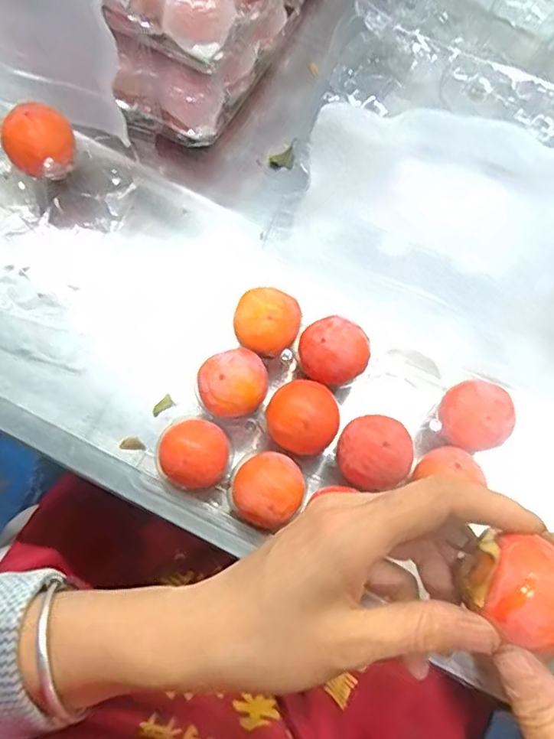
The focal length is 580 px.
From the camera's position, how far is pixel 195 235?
0.434 meters

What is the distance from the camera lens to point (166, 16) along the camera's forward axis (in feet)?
1.178

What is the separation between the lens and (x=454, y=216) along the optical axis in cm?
36.3

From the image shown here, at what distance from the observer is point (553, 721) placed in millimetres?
227

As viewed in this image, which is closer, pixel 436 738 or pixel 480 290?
pixel 480 290

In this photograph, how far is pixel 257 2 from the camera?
0.383 meters

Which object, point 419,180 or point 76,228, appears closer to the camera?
point 419,180

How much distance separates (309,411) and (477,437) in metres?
0.099

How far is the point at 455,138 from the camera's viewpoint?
349mm

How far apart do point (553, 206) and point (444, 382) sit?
11.9 centimetres

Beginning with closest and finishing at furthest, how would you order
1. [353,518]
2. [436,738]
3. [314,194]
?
[353,518] < [314,194] < [436,738]

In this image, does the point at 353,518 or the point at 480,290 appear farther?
the point at 480,290

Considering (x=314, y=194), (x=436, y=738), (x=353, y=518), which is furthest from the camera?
(x=436, y=738)

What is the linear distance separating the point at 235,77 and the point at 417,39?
0.427 feet

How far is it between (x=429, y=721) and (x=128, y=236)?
1.358 feet

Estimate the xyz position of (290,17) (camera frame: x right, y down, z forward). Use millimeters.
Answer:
(10, -269, 445)

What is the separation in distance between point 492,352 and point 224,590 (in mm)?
216

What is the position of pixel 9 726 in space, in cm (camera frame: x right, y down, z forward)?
(-12.1, 16.2, 26.4)

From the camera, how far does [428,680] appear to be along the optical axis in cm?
43.2

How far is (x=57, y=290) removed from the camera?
417mm

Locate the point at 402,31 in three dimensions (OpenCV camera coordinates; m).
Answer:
(0.079, -0.213, 0.368)

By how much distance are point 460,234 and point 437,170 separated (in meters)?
0.041

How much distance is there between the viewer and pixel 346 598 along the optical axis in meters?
0.241
